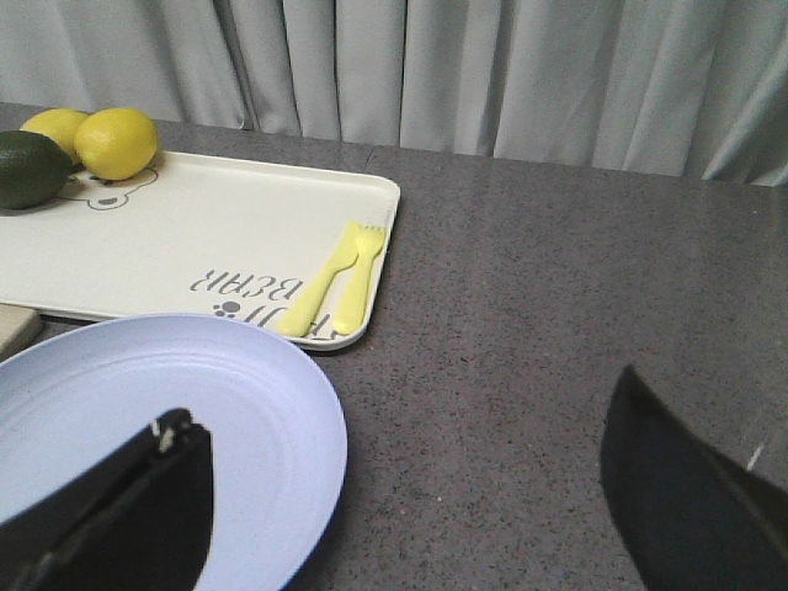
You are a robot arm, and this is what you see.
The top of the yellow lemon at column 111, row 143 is 6.5cm above the table.
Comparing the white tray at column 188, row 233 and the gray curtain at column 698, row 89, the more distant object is the gray curtain.
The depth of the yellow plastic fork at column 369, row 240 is 53.0cm.
